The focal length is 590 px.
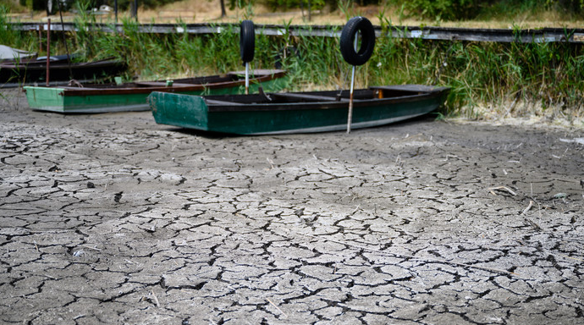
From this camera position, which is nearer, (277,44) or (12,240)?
(12,240)

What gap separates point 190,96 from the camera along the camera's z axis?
7301mm

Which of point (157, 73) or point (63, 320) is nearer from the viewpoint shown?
point (63, 320)

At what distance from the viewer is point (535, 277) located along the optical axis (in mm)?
3334

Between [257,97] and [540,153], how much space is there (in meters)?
3.90

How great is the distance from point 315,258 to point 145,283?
101 centimetres

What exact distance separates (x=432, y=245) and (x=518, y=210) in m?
1.20

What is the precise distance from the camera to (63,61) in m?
13.6

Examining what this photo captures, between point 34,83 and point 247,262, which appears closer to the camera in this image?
point 247,262

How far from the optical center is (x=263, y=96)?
28.3 feet

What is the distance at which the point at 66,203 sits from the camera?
14.9 feet

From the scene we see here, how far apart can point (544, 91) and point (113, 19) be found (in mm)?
11317

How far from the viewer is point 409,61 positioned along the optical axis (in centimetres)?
1085

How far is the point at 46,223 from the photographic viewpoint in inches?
159

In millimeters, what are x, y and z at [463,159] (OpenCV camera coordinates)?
(1878, -32, 6497)

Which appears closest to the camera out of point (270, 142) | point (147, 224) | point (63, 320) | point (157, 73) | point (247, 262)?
point (63, 320)

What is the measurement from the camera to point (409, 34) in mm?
10511

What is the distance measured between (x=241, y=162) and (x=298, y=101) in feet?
9.14

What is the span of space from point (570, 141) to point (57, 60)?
10693 millimetres

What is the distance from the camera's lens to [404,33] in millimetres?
10558

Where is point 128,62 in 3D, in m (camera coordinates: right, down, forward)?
(-3.80, -2.33, 13.79)

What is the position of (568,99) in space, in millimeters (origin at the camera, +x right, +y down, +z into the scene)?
(4344, -991, 9325)

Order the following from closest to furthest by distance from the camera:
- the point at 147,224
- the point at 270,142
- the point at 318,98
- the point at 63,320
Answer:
1. the point at 63,320
2. the point at 147,224
3. the point at 270,142
4. the point at 318,98
